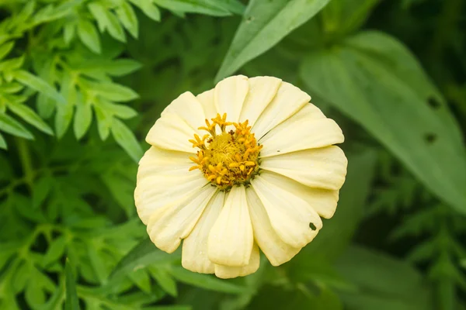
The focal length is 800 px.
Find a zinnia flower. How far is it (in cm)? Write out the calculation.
Position in the image: (240, 176)
Endpoints: (148, 230), (332, 120)
Apparent span = √((332 − 148)² + (230 − 120)²) = 214 px
Actual span ≈ 6.1 cm
Depth = focal length × actual span / apparent span = 800 × 6.1 / 214 = 22.8 cm
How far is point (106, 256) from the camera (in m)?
0.284
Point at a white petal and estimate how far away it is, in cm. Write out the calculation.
Position in the image: (311, 167)
Endpoints: (260, 163), (346, 169)
Apparent span = √((346 − 260)² + (169 − 163)²) = 86 px
Actual span ≈ 2.4 cm
Depth = focal length × actual span / apparent span = 800 × 2.4 / 86 = 22.3 cm
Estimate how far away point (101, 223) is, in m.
0.293
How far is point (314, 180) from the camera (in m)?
0.216
